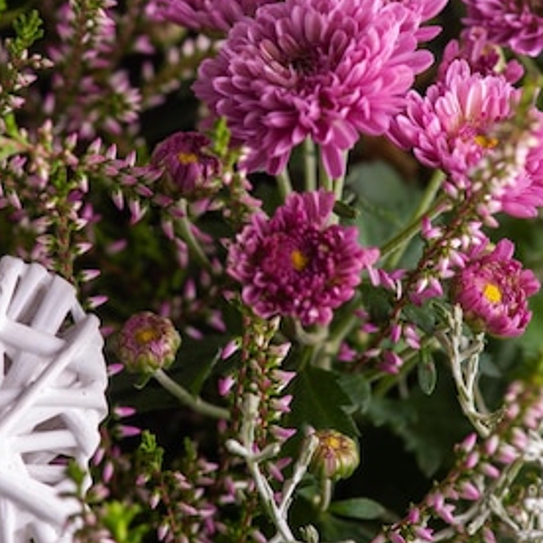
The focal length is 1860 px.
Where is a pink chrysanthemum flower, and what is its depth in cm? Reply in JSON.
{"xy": [313, 73], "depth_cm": 34.5}
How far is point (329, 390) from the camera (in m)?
0.366
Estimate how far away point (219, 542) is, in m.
0.378
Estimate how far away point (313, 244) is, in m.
0.345
